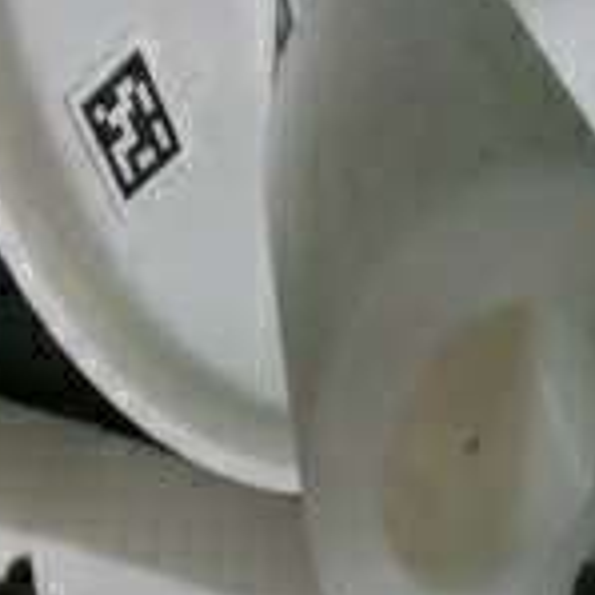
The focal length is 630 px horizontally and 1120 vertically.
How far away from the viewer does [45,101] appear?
16.7cm

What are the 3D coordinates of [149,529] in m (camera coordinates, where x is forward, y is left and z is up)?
(0.207, 0.049, -0.043)

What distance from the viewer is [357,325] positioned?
6.7 centimetres

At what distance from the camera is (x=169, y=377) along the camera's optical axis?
19.3 centimetres

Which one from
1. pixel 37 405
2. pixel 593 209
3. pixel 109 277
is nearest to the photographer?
pixel 593 209

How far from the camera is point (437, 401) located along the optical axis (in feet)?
0.288

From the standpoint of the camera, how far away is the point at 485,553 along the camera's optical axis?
0.085m

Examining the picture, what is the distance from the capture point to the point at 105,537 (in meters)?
0.202

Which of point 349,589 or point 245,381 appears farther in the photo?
point 245,381

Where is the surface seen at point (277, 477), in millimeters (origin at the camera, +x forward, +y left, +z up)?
(202, 6, -32)

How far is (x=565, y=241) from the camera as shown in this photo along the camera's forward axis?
66 millimetres

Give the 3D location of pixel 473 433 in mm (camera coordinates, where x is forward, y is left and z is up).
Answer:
(87, -24, -10)

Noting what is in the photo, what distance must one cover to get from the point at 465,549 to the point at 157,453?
0.151 m

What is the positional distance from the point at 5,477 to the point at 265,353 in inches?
3.38

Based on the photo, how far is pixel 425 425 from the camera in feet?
0.287

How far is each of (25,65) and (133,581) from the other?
9.7 cm

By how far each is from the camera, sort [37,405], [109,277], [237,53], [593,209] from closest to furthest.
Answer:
[593,209] < [237,53] < [109,277] < [37,405]

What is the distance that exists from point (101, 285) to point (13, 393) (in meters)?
0.050

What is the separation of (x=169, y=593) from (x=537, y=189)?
16.8cm

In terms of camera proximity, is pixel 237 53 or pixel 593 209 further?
pixel 237 53

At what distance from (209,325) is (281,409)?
29 mm

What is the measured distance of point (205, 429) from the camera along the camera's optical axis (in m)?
0.195

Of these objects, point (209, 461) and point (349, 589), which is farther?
point (209, 461)
